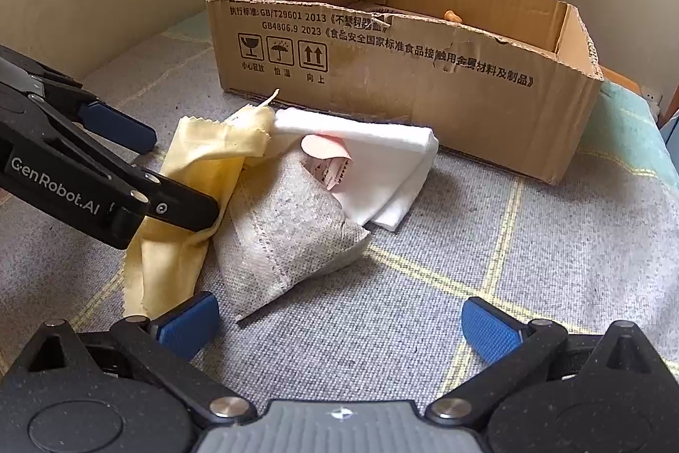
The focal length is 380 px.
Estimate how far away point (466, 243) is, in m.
0.178
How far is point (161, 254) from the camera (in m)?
0.137
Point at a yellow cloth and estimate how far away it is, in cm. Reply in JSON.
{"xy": [164, 257], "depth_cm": 13.7}
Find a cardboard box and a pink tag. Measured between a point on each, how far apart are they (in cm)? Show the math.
Cardboard box: pixel (506, 84), depth ≈ 17.3 cm
Pink tag: pixel (330, 152), depth ≈ 16.7 cm
Difference across the image ≈ 9.8 cm
Depth difference = 17.3 - 16.7 = 0.6 cm
Total distance = sqrt(difference across the image^2 + depth difference^2) = sqrt(9.8^2 + 0.6^2) = 9.8 cm
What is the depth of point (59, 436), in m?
0.038
